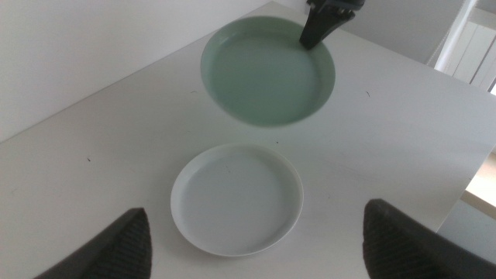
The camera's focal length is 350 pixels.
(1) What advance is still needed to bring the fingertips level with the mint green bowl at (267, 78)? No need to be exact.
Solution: Approx. 15 inches.
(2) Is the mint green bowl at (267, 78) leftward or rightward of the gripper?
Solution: Right.
